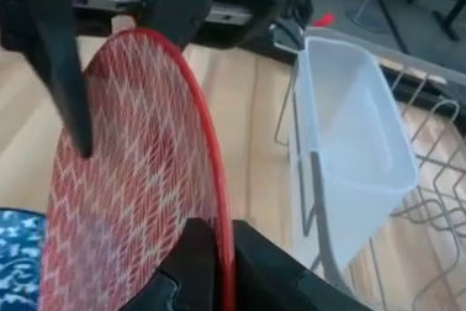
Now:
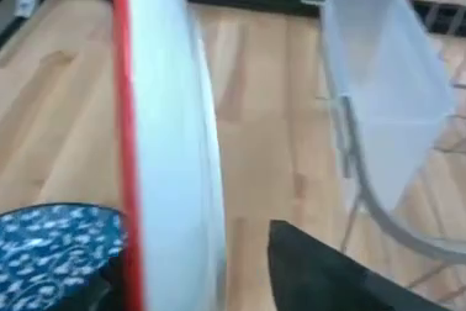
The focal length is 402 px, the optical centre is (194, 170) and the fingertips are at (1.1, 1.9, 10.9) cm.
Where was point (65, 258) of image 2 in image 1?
[8, 271]
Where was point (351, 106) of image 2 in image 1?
[319, 162]
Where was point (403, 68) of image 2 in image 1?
[370, 132]
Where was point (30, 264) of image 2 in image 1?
out of view
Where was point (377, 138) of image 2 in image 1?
[340, 200]
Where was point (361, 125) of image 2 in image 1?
[328, 185]
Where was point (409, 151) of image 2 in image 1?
[370, 218]
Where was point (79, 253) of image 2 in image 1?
[25, 268]
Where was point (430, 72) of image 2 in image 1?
[397, 143]
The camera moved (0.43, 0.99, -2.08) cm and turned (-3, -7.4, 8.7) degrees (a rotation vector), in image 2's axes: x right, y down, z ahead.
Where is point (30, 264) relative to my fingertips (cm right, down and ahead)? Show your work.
Match in image 1: out of view, so can't triangulate
Estimated depth ≈ 29.0 cm
Right of the camera = (x - centre x) * depth / focal length = (30 - 194) * 29.0 / 402 = -11.8 cm
Down from the camera = (y - centre y) * depth / focal length = (264 - 170) * 29.0 / 402 = 6.8 cm
From the fingertips = (right, down, depth) - fingertips = (-11.8, 6.8, 29.0) - (1.1, 1.9, 10.9) = (-12.9, 4.9, 18.1) cm
If I closed now, would that point be between the fingertips? no
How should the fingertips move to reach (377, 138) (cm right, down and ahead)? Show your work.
Match in image 1: (340, 200)
Lens distortion: small
Without the rotation = (340, 200) rotated by (3, 7.4, -8.7) degrees = (403, 152)
Disparity in x = 403 - 377 = 26 px
Pixels from centre = 403 - 194 = 209 px
Depth = (focal length * move right - pixels from centre * move ahead) / disparity = (402 * 0.43 - 209 * (-2.08)) / 26 = (172.86 - (-434.72)) / 26 = 607.58 / 26 = 23.4 cm
Right of the camera = (x - centre x) * depth / focal length = (377 - 194) * 23.4 / 402 = 10.7 cm
Down from the camera = (y - centre y) * depth / focal length = (138 - 170) * 23.4 / 402 = -1.9 cm
From the fingertips = (right, down, depth) - fingertips = (10.7, -1.9, 23.4) - (1.1, 1.9, 10.9) = (9.6, -3.8, 12.5) cm
If I closed now, would that point be between the fingertips? no
